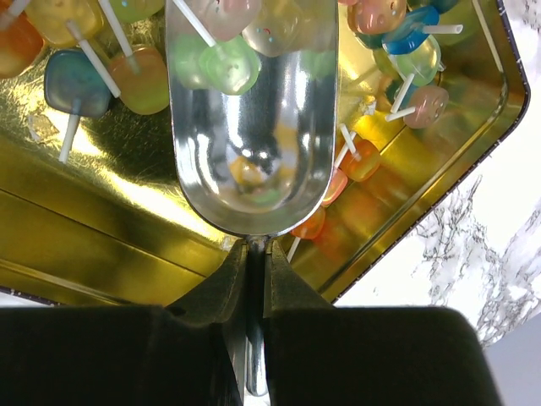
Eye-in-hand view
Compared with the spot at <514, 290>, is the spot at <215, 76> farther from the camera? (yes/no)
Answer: No
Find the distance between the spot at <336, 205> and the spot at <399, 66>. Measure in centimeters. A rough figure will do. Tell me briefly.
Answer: Close to 8cm.
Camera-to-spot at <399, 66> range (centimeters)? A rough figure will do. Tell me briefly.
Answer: 15cm, roughly.
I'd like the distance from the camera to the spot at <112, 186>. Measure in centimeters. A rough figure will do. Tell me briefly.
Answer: Depth: 15cm.
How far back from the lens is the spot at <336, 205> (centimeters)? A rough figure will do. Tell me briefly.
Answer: Looks like 18cm.
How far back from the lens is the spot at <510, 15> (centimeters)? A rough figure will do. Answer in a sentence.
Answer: I'd say 18cm.
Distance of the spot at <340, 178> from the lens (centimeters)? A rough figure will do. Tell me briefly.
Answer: Estimated at 17cm.
